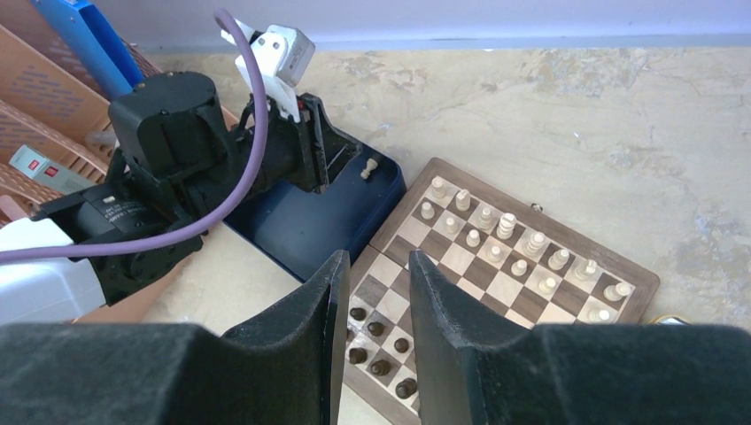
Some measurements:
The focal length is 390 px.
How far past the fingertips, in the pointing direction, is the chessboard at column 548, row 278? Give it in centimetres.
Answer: approx. 12.4 centimetres
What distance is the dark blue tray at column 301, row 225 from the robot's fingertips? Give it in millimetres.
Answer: approx. 393 millimetres
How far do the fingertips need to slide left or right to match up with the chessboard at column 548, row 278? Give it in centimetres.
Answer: 17.9 centimetres to the right
